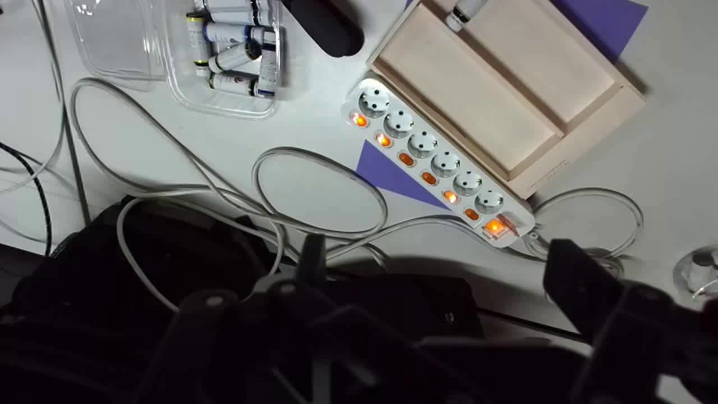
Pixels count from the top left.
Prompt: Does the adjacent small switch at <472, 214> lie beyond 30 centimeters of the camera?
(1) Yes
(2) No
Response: (1) Yes

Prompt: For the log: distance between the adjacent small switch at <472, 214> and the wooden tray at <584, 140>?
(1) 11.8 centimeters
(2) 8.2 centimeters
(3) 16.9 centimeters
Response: (3) 16.9 centimeters

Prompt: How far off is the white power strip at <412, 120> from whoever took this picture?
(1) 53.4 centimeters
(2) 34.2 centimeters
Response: (1) 53.4 centimeters

